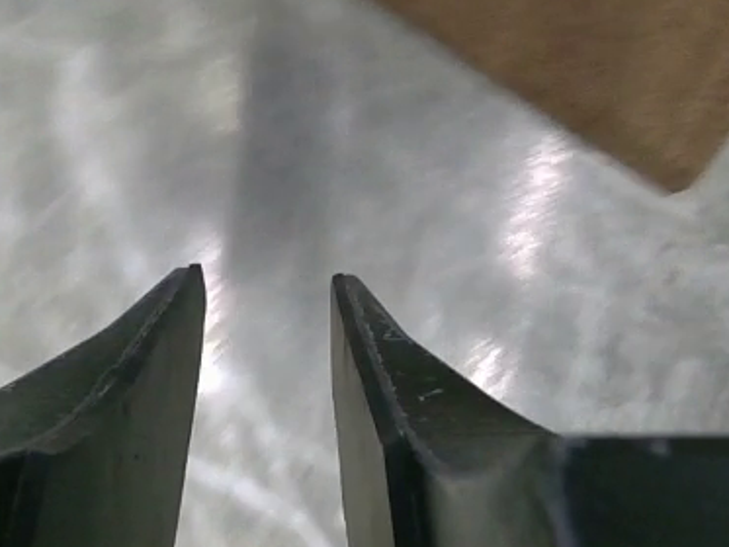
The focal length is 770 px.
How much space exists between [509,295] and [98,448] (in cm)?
14.1

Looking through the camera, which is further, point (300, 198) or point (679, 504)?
point (300, 198)

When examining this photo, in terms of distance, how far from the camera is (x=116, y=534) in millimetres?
87

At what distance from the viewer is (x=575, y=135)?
0.623ft

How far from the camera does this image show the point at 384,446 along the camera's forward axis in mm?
74

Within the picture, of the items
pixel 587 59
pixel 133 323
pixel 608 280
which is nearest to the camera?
pixel 133 323

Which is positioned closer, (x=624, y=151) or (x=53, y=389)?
(x=53, y=389)

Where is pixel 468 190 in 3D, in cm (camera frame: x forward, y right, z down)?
(19.4, 2.6, -2.1)

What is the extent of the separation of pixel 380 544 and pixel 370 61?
133mm

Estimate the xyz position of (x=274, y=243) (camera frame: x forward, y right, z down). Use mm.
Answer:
(197, -23, -8)

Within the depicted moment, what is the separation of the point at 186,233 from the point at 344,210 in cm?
4.1

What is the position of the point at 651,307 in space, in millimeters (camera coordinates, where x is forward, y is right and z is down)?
(205, 73, 8)

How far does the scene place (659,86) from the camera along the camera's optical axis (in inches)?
7.24

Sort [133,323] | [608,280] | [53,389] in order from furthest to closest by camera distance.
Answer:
1. [608,280]
2. [133,323]
3. [53,389]

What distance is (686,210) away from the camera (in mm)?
197

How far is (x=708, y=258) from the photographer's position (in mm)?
201

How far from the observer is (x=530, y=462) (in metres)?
0.039

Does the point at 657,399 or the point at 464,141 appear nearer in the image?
the point at 464,141

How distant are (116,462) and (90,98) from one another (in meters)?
0.125

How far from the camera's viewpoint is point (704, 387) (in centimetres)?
21.2

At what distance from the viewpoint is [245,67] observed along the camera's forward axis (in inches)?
7.19

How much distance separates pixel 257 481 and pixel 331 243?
0.072 metres

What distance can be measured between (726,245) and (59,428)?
0.576 ft
